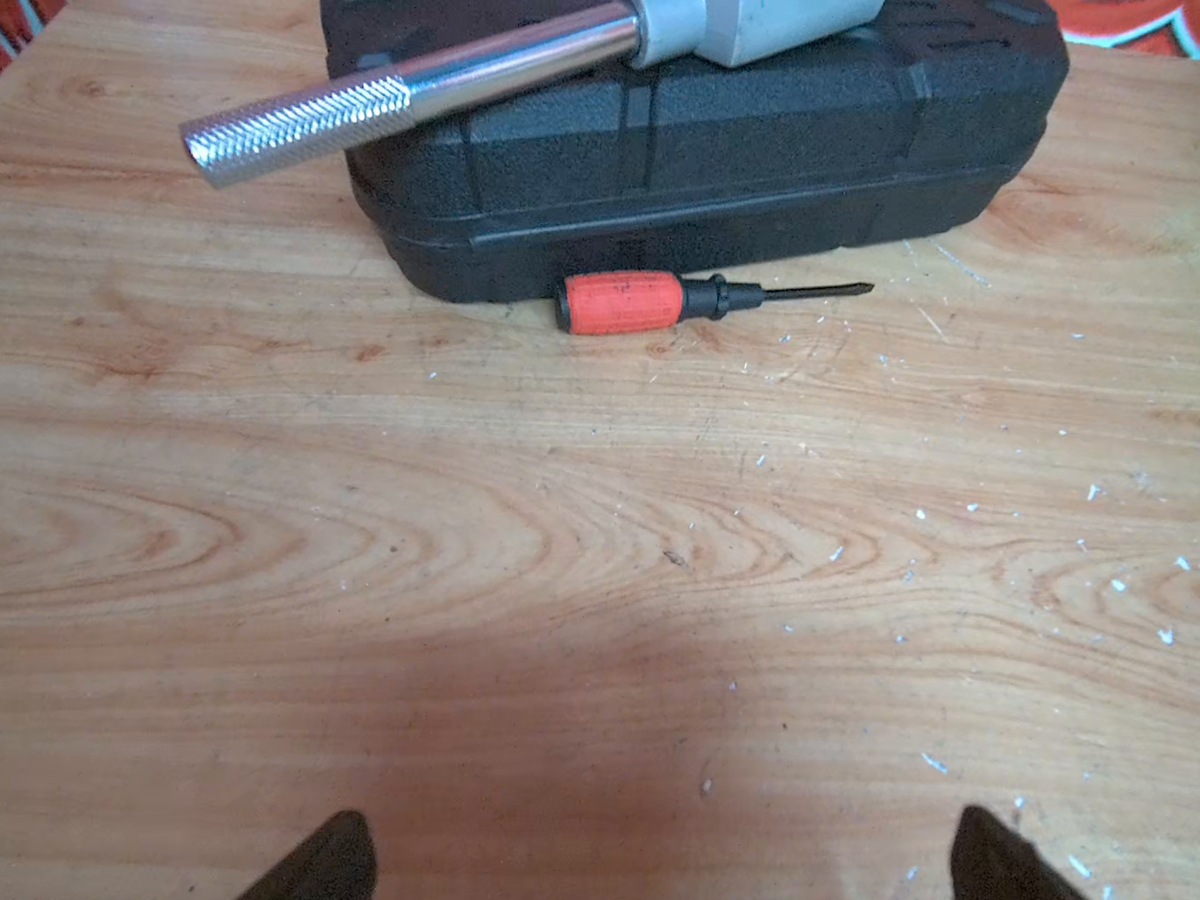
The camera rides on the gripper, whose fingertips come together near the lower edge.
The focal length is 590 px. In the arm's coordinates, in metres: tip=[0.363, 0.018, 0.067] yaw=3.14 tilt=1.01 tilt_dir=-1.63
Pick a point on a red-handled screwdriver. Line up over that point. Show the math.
Red-handled screwdriver: pixel (642, 302)
Going straight down, the gripper lands at: (636, 857)
Offset right in the picture ≈ -0.001 m
Offset up in the picture ≈ 0.152 m
Picture right, in the arm's axes = (cos(yaw), sin(yaw)) = (cos(3.14), sin(3.14)) = (-1.000, 0.002)
Picture up, in the arm's axes = (-sin(yaw), cos(yaw)) = (-0.002, -1.000)
Move = offset right · picture right + offset up · picture up = -0.001 · (-1.000, 0.002) + 0.152 · (-0.002, -1.000) = (0.001, -0.152) m
New position = tip + move = (0.363, 0.018) + (0.001, -0.152) = (0.364, -0.134) m
Distance to move = √(0.001² + (-0.152)²) = 0.152 m
Lined up already (within 0.02 m)? 0.152 ≥ 0.02, so no
